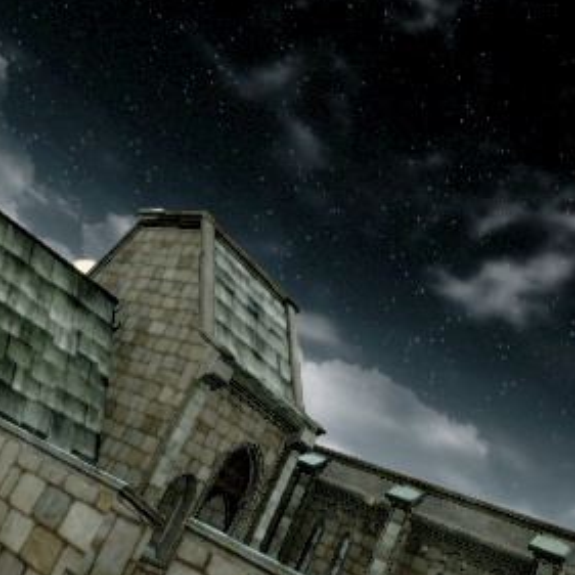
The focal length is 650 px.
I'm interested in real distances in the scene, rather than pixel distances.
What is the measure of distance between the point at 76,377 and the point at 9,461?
748 centimetres

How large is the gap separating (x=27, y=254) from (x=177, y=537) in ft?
22.6

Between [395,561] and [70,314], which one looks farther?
[395,561]

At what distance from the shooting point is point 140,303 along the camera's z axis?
51.4ft

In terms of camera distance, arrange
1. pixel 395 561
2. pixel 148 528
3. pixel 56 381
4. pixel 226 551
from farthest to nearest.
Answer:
1. pixel 395 561
2. pixel 56 381
3. pixel 148 528
4. pixel 226 551

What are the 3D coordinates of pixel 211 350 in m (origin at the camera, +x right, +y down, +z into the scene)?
(-1.63, 1.37, 13.45)

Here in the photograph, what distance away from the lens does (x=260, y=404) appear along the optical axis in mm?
14809

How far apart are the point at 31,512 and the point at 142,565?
24.8 ft

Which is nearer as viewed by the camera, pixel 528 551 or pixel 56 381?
pixel 56 381

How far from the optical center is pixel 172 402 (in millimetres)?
13295

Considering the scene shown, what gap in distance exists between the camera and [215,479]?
46.8 feet

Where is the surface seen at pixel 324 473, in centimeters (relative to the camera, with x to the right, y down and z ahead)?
(101, 569, 1974)

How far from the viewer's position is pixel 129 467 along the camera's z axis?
12892mm

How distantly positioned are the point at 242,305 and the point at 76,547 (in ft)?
36.2

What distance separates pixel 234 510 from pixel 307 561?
5152mm

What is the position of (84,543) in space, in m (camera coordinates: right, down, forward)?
(-1.77, 2.24, 5.42)

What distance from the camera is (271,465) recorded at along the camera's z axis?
51.0 ft

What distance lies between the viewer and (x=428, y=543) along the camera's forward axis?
1726cm

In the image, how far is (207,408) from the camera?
13.7 metres

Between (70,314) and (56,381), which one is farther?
(70,314)

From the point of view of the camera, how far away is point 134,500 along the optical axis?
563 cm

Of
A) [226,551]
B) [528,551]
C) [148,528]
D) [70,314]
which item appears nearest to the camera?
[226,551]

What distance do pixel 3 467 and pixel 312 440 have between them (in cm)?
1040
